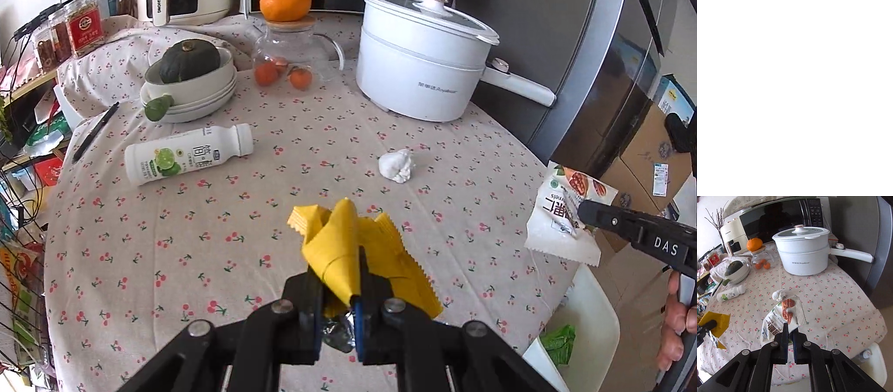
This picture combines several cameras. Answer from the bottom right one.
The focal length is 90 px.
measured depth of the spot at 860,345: 172 millimeters
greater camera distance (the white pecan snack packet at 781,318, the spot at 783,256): the spot at 783,256
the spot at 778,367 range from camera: 176 millimeters
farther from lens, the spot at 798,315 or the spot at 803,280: the spot at 803,280
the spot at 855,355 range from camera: 163 millimeters
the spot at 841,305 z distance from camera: 269 millimeters
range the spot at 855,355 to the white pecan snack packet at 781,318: 220 millimeters
